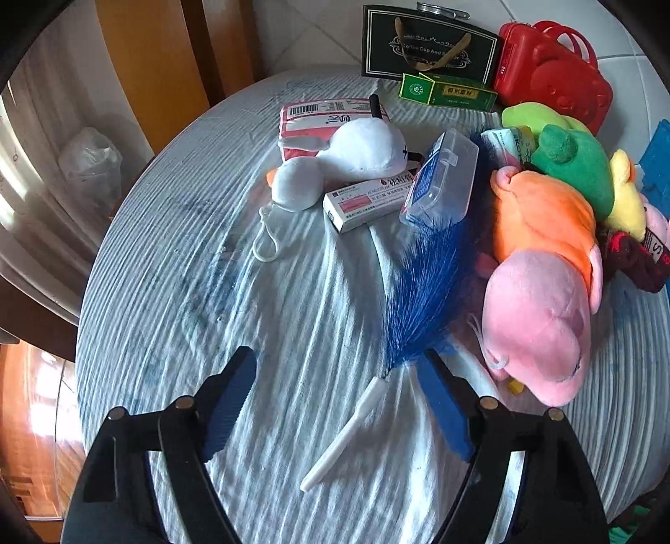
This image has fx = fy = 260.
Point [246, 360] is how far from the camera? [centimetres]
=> 10.0cm, roughly.
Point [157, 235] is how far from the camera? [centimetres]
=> 24.2cm, roughly.
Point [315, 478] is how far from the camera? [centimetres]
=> 13.9cm, roughly.
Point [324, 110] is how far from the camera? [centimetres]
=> 23.8cm, roughly.
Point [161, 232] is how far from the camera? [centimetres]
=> 24.4cm, roughly.
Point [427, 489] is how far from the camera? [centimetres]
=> 13.4cm, roughly.
